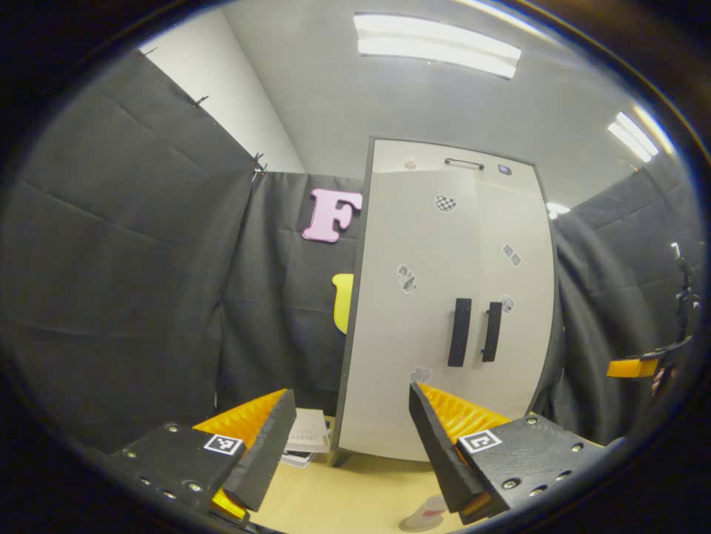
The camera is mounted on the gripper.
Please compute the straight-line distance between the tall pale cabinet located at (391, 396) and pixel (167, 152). 122.4 centimeters
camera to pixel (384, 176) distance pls 60.2 centimeters
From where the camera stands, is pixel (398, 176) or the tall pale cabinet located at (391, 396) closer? The tall pale cabinet located at (391, 396)
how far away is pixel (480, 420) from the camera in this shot 8.0 centimeters
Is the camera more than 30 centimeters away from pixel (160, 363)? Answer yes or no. Yes
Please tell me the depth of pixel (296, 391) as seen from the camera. 94.3 centimeters
